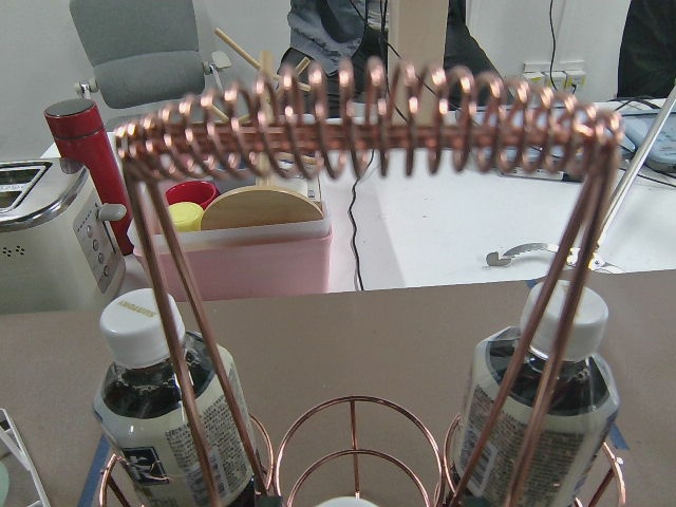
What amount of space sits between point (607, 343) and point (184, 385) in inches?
17.29

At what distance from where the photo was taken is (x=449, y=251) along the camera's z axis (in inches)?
28.73

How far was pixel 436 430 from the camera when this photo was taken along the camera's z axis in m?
0.39

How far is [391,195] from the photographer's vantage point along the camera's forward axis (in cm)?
85.5

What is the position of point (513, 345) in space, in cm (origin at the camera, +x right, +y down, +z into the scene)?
(7.6, 3.9, 21.4)

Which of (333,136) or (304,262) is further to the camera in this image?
(304,262)

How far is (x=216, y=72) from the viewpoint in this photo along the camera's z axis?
1.96 metres

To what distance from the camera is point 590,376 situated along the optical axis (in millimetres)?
203

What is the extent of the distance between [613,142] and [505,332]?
16.1cm

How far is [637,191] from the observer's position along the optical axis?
2.755 feet

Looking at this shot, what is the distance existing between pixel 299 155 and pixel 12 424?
1.425 ft

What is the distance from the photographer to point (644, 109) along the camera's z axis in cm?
105.3

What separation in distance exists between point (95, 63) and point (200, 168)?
213.4 cm

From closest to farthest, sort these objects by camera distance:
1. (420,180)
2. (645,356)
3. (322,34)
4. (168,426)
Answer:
(168,426), (645,356), (420,180), (322,34)

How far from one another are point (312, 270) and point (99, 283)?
0.861 feet

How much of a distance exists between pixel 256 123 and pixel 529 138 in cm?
4.7

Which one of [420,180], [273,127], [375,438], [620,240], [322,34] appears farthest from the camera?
[322,34]

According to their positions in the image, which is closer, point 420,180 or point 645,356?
point 645,356

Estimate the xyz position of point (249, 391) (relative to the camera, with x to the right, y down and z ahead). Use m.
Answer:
(-0.077, 0.117, 0.424)

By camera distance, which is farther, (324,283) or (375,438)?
(324,283)

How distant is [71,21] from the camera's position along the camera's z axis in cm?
201.8

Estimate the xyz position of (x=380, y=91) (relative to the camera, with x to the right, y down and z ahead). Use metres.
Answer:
(0.007, -0.028, 0.083)

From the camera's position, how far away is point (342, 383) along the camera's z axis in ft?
1.40
